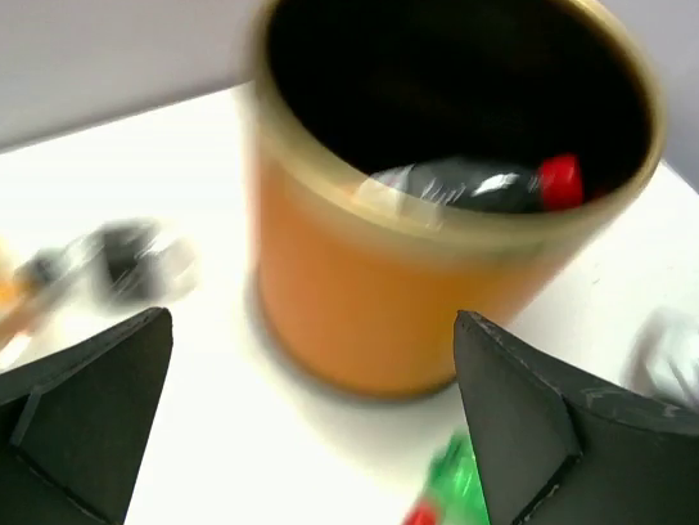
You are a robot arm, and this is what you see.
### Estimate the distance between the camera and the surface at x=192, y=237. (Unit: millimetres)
491mm

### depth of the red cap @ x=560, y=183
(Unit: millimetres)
300mm

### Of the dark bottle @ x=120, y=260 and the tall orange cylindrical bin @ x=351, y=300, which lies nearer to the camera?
The tall orange cylindrical bin

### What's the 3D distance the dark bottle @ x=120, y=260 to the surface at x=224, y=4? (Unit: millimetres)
295mm

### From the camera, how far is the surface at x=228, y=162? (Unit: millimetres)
542mm

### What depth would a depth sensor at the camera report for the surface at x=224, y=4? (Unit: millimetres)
519mm

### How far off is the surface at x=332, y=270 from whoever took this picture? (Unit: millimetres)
265mm

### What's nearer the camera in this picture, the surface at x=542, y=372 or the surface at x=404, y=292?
The surface at x=542, y=372

